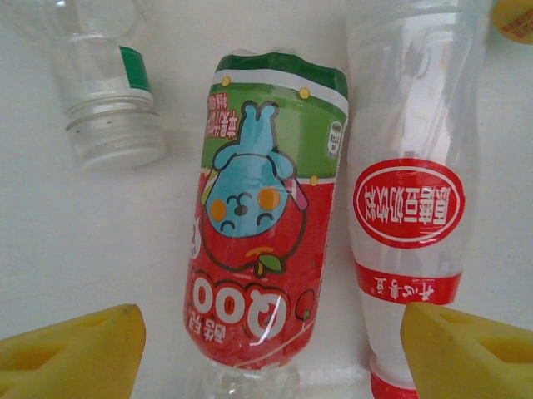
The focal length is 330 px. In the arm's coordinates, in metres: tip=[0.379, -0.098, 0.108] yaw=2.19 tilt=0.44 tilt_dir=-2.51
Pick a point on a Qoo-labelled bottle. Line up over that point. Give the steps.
Qoo-labelled bottle: pixel (262, 224)
Where the gripper would land: (272, 291)
Gap right in the picture ≈ -0.003 m
Gap up in the picture ≈ 0.025 m
Picture right, in the arm's axes = (cos(yaw), sin(yaw)) = (cos(2.19), sin(2.19)) = (-0.580, 0.814)
Picture up, in the arm's axes = (-sin(yaw), cos(yaw)) = (-0.814, -0.580)
Move = gap right * picture right + gap up * picture up = -0.003 * (-0.580, 0.814) + 0.025 * (-0.814, -0.580) = (-0.019, -0.017) m
New position = tip + move = (0.379, -0.098) + (-0.019, -0.017) = (0.360, -0.115) m
Length of the move = sqrt((-0.019)^2 + (-0.017)^2) = 0.025 m
Lined up already (within 0.02 m)? 0.025 >= 0.02, so no
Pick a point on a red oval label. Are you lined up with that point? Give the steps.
Red oval label: pixel (410, 209)
Where the gripper would land: (272, 291)
Gap right in the picture ≈ 0.056 m
Gap up in the picture ≈ 0.030 m
Picture right, in the arm's axes = (cos(yaw), sin(yaw)) = (cos(2.19), sin(2.19)) = (-0.580, 0.814)
Picture up, in the arm's axes = (-sin(yaw), cos(yaw)) = (-0.814, -0.580)
Move = gap right * picture right + gap up * picture up = 0.056 * (-0.580, 0.814) + 0.030 * (-0.814, -0.580) = (-0.057, 0.028) m
New position = tip + move = (0.379, -0.098) + (-0.057, 0.028) = (0.322, -0.070) m
Length of the move = sqrt((-0.057)^2 + 0.028^2) = 0.064 m
Lined up (within 0.02 m)? 0.064 >= 0.02, so no
